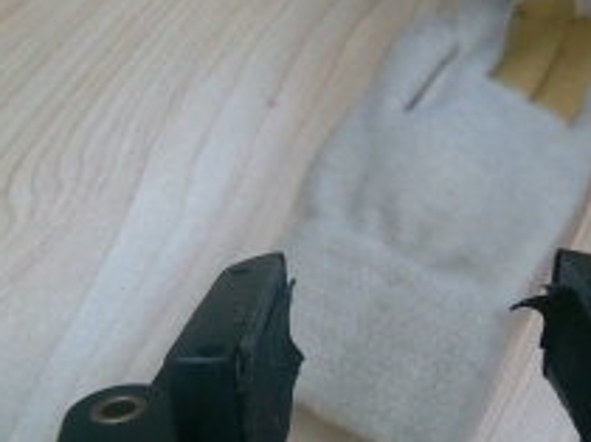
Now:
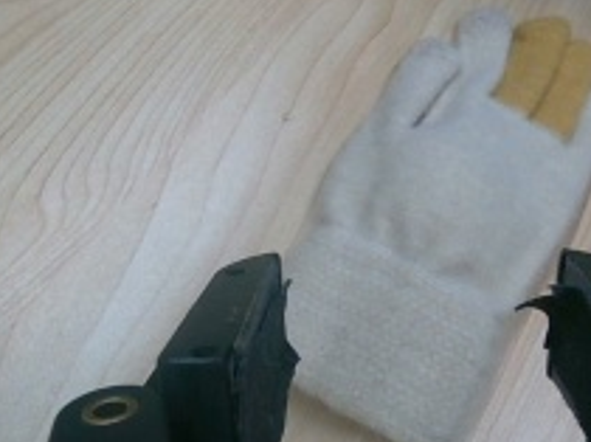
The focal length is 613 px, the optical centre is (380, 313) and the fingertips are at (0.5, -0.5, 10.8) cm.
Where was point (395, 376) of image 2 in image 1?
[386, 380]
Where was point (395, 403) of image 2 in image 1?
[386, 409]
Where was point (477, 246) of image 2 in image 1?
[474, 238]
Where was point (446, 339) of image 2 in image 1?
[441, 339]
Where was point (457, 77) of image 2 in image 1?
[453, 57]
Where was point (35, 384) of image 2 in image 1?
[2, 392]
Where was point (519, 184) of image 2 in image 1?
[520, 171]
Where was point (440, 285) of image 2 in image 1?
[435, 281]
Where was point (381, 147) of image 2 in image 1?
[371, 133]
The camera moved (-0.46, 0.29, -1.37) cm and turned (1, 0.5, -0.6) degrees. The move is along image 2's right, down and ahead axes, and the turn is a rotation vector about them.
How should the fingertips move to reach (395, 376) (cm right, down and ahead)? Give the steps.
Match in image 1: (386, 380)
Lens distortion: small
Without the rotation = (386, 380) rotated by (-1, -0.5, 0.6) degrees = (380, 391)
Disparity in x = 380 - 395 = -15 px
Pixels from centre = 380 - 380 = 0 px
Depth = (focal length * move right - pixels from centre * move ahead) / disparity = (613 * (-0.46) - 0 * (-1.37)) / (-15) = (-281.98 - 0) / (-15) = -281.98 / (-15) = 18.8 cm
Right of the camera = (x - centre x) * depth / focal length = (395 - 380) * 18.8 / 613 = 0.5 cm
Down from the camera = (y - centre y) * depth / focal length = (376 - 313) * 18.8 / 613 = 1.9 cm
Offset = (right, down, depth) - fingertips = (0.5, 1.9, 18.8) - (0.5, -0.5, 10.8) = (0.0, 2.4, 8.0) cm
Between the fingers? no
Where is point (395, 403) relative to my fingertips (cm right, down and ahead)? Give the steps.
Match in image 1: (386, 409)
Lens distortion: small
Without the rotation = (386, 409) rotated by (-1, -0.5, 0.6) degrees = (380, 420)
Disparity in y = 420 - 403 = 17 px
Pixels from centre = 420 - 313 = 107 px
Depth = (focal length * move down - pixels from centre * move ahead) / disparity = (613 * 0.29 - 107 * (-1.37)) / 17 = (177.77 - (-146.59)) / 17 = 324.36 / 17 = 19.1 cm
Right of the camera = (x - centre x) * depth / focal length = (395 - 380) * 19.1 / 613 = 0.5 cm
Down from the camera = (y - centre y) * depth / focal length = (403 - 313) * 19.1 / 613 = 2.8 cm
Offset = (right, down, depth) - fingertips = (0.5, 2.8, 19.1) - (0.5, -0.5, 10.8) = (0.0, 3.3, 8.3) cm
Between the fingers? no
